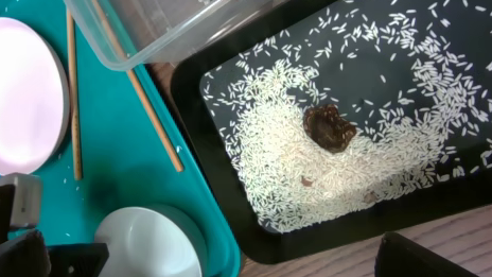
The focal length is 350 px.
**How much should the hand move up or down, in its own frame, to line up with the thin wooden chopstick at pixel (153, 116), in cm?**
6.7 cm down.

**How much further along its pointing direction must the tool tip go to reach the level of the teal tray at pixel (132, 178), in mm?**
240 mm.

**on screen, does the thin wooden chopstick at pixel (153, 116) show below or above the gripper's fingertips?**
Above.

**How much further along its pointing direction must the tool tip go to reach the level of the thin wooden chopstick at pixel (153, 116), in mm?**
248 mm.

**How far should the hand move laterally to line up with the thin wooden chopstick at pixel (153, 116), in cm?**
6.0 cm to the left.

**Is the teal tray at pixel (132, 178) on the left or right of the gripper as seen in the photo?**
Left.

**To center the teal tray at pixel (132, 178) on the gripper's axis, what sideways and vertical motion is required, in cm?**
8.6 cm to the left and 13.6 cm down.

